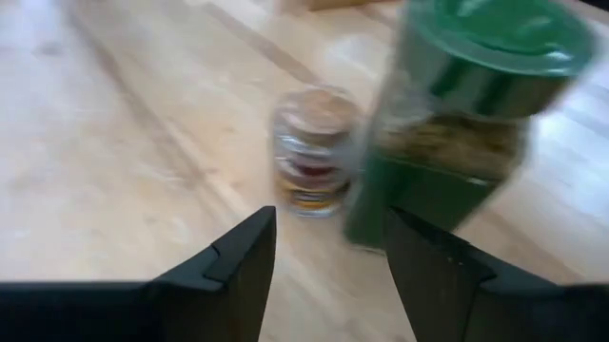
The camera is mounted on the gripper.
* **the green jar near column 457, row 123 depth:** 84 mm
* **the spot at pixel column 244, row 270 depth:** 66 mm
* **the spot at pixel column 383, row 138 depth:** 94 mm
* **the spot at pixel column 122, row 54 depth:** 229 mm
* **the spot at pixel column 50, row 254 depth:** 140 mm
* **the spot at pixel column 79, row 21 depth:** 252 mm
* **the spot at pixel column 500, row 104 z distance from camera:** 69 mm
